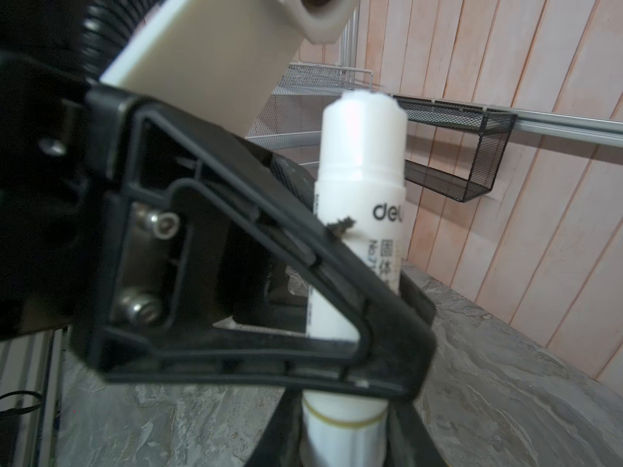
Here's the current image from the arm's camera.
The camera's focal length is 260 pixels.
What would it take, sideways and vertically, for the arm to point at the tube near x=360, y=162? [cm] A rough figure will do. Leave out the unit. Use signs: + is right and up. Answer: (1, 7)
